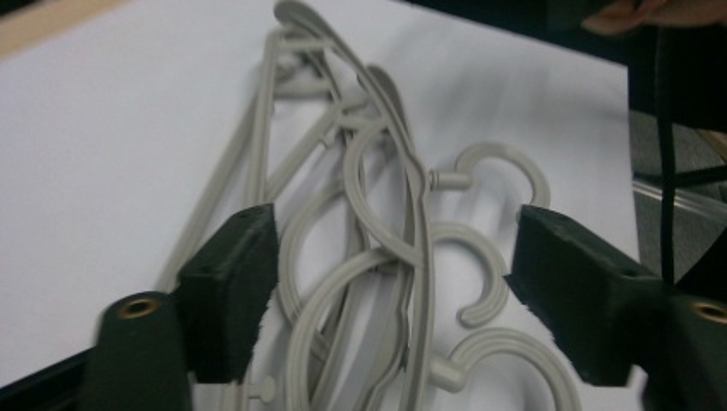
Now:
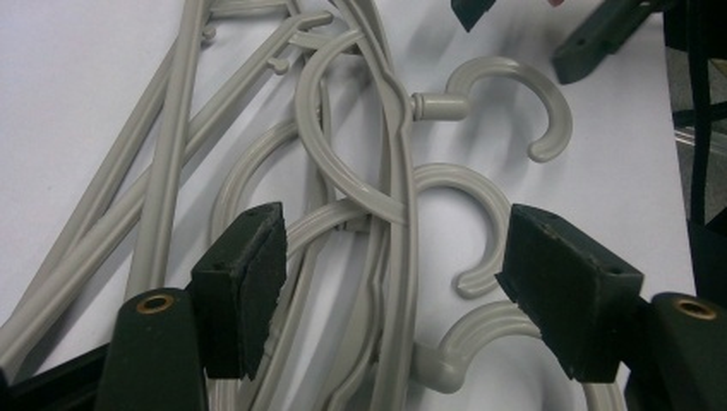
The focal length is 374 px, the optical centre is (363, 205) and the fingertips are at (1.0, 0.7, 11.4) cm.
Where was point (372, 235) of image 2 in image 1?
[399, 277]
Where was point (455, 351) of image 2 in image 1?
[460, 362]
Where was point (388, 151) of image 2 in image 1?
[411, 212]
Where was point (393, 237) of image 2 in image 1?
[416, 277]
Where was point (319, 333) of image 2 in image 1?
[357, 347]
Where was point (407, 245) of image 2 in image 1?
[426, 283]
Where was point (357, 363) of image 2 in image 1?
[388, 369]
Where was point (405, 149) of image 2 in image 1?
[425, 211]
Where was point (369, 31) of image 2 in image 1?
[396, 118]
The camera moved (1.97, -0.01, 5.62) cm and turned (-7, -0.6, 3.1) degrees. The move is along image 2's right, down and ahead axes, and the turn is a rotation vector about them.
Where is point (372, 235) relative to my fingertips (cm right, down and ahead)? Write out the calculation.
Match in image 1: (399, 277)
Lens distortion: small
Corrected for the turn = (399, 277) rotated by (7, 0.6, -3.1) degrees = (405, 228)
Disparity in x = 405 - 372 = 33 px
Pixels from centre = 405 - 363 = 42 px
Depth = (focal length * move right - pixels from centre * move ahead) / disparity = (374 * 1.97 - 42 * 5.62) / 33 = (736.78 - 236.04) / 33 = 500.74 / 33 = 15.2 cm
Right of the camera = (x - centre x) * depth / focal length = (372 - 363) * 15.2 / 374 = 0.4 cm
Down from the camera = (y - centre y) * depth / focal length = (235 - 205) * 15.2 / 374 = 1.2 cm
Offset = (right, down, depth) - fingertips = (0.4, 1.2, 15.2) - (1.0, 0.7, 11.4) = (-0.6, 0.5, 3.8) cm
Would closing now pinch that exact spot? no
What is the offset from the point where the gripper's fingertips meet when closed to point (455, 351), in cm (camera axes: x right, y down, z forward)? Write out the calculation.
Match in image 1: (460, 362)
Lens distortion: small
Corrected for the turn = (460, 362) rotated by (7, 0.6, -3.1) degrees = (467, 306)
Disparity in y = 306 - 351 = -45 px
Pixels from centre = 306 - 205 = 101 px
Depth = (focal length * move down - pixels from centre * move ahead) / disparity = (374 * (-0.01) - 101 * 5.62) / (-45) = (-3.74 - 567.62) / (-45) = -571.36 / (-45) = 12.7 cm
Right of the camera = (x - centre x) * depth / focal length = (455 - 363) * 12.7 / 374 = 3.1 cm
Down from the camera = (y - centre y) * depth / focal length = (351 - 205) * 12.7 / 374 = 5.0 cm
Offset = (right, down, depth) - fingertips = (3.1, 5.0, 12.7) - (1.0, 0.7, 11.4) = (2.1, 4.3, 1.3) cm
Would closing now pinch that exact spot? no
